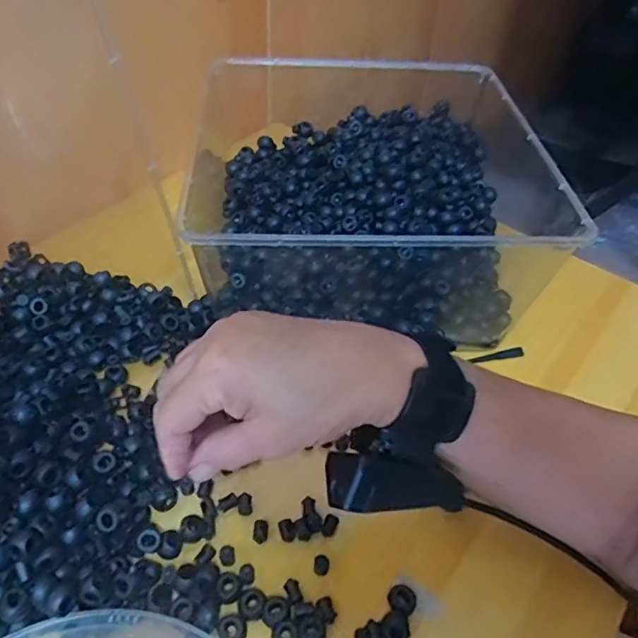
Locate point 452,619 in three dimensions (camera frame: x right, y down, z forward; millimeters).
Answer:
(84, 191, 355)

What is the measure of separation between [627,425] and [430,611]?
6.61 inches

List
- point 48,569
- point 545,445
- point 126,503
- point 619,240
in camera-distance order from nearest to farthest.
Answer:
point 545,445, point 48,569, point 126,503, point 619,240

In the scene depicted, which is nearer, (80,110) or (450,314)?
(450,314)

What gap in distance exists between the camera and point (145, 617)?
1.078 ft

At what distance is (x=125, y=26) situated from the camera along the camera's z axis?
57.2cm

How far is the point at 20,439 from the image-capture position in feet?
1.216

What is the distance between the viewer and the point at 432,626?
13.70 inches

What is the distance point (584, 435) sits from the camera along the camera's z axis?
31.2 centimetres

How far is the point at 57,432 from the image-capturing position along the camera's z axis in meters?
0.385

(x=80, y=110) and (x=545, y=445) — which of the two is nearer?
(x=545, y=445)

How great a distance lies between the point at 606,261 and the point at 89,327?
1429 millimetres

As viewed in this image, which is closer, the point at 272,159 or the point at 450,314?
the point at 450,314

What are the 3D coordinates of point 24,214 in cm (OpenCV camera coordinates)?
(-32.1, -11.3, 60.9)

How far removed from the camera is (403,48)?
1.085 meters

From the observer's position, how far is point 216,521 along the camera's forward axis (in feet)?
1.268

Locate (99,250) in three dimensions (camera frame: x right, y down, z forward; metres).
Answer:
(-0.261, -0.082, 0.664)

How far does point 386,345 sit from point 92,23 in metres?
0.489

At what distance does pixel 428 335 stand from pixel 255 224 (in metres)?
0.302

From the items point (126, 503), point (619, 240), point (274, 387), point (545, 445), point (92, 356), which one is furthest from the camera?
point (619, 240)

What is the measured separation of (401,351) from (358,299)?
22.6 cm

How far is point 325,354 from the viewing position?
0.885ft

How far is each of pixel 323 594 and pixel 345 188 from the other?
360 millimetres
